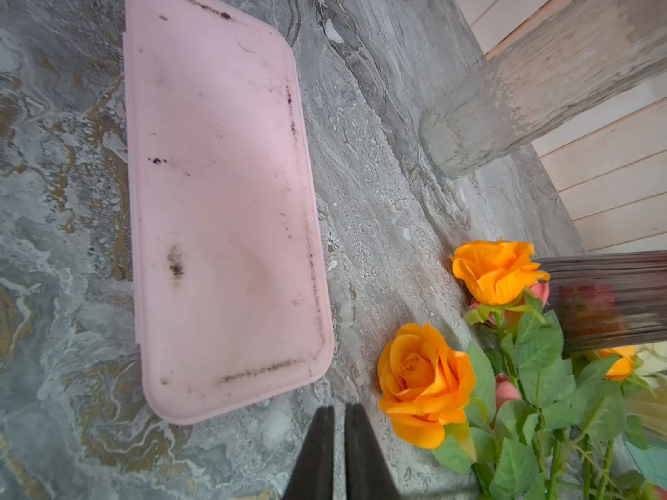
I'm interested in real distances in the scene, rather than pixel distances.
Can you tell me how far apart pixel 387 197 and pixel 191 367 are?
18.7 centimetres

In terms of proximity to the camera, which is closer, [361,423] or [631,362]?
[361,423]

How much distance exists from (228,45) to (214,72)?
0.069 ft

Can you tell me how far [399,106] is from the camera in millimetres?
281

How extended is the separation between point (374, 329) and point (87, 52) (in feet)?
0.716

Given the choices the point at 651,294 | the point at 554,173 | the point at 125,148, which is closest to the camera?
the point at 125,148

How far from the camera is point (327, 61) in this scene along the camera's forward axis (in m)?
0.239

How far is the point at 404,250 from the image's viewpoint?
239 millimetres

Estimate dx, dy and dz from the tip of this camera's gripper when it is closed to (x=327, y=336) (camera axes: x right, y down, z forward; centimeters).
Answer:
(-0.6, -0.8, 5.7)

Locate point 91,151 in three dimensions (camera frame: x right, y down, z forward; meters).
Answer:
(-0.112, -0.042, 0.133)

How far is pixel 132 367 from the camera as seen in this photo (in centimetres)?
12.3

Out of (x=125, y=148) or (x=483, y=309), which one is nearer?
(x=125, y=148)

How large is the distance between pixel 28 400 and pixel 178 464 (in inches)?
2.42

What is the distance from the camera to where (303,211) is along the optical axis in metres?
0.161

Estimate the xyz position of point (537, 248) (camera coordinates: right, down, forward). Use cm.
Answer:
(28.8, -0.1, 38.9)

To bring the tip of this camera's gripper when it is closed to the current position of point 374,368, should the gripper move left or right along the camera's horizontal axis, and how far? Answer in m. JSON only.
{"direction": "right", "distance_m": 0.027}

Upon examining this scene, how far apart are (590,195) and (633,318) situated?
35.9 cm

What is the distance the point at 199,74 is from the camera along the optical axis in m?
0.142

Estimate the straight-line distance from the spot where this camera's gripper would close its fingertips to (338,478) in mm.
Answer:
104

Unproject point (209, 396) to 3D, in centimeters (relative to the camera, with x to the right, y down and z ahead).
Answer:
(-5.0, 5.6, 11.3)

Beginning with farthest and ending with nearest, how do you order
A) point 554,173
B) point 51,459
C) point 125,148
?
point 554,173
point 125,148
point 51,459

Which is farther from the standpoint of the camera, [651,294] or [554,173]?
[554,173]

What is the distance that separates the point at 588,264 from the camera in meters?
0.275

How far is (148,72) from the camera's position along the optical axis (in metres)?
0.127

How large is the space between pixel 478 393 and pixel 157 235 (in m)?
0.233

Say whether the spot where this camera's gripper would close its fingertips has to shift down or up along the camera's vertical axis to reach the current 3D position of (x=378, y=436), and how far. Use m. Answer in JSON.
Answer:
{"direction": "down", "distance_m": 0.066}

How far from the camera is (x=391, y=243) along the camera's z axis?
9.17 inches
